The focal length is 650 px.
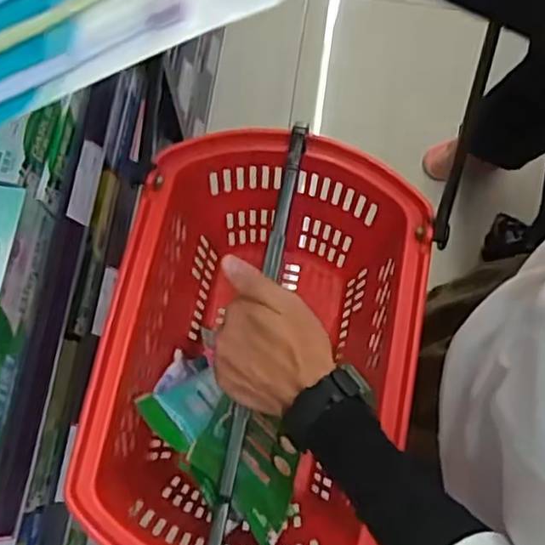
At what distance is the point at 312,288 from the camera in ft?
3.287

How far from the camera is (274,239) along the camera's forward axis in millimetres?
548

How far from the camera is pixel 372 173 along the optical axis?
0.713 metres

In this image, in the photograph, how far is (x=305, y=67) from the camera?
1290mm

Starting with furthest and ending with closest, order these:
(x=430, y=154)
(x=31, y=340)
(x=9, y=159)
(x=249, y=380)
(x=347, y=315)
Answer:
1. (x=430, y=154)
2. (x=347, y=315)
3. (x=31, y=340)
4. (x=9, y=159)
5. (x=249, y=380)

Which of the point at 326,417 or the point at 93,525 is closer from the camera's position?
the point at 326,417

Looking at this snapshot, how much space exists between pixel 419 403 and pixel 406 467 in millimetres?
249

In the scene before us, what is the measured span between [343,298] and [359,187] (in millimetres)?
256

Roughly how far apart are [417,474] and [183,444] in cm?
33.5

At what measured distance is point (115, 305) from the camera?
719 mm

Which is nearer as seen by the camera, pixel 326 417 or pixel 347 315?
pixel 326 417

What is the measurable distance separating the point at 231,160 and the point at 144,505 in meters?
0.400

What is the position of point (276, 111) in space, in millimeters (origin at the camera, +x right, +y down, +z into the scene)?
(9, -337, 1345)

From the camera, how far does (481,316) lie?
1.909 feet

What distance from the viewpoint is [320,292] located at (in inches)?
39.28

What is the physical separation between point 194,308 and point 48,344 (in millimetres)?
252

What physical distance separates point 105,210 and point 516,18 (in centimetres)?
59.3

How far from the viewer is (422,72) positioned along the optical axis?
145.6cm

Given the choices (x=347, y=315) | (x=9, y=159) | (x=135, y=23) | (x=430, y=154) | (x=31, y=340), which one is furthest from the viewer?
(x=430, y=154)

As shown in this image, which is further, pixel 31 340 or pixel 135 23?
pixel 31 340

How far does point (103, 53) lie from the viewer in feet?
1.384

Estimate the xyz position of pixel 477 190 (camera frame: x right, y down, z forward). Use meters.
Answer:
(0.448, -0.180, 1.422)

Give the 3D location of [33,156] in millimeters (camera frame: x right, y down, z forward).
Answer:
(-237, -116, 636)
